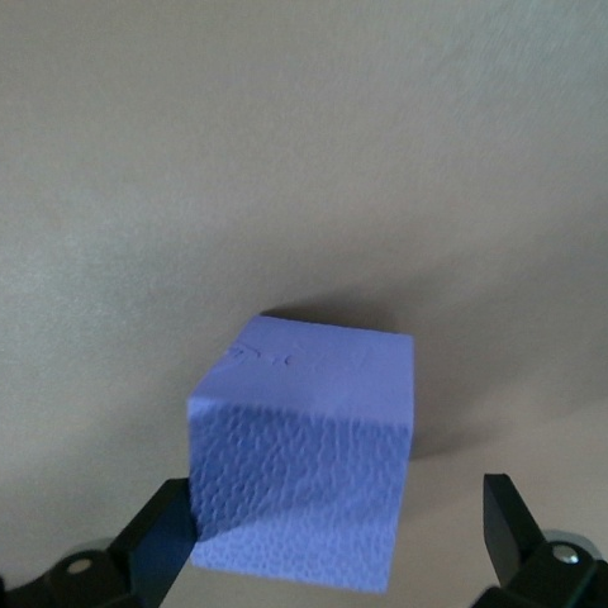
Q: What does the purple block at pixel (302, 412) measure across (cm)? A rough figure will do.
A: 6 cm wide.
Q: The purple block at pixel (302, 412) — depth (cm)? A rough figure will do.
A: 13 cm from the camera.
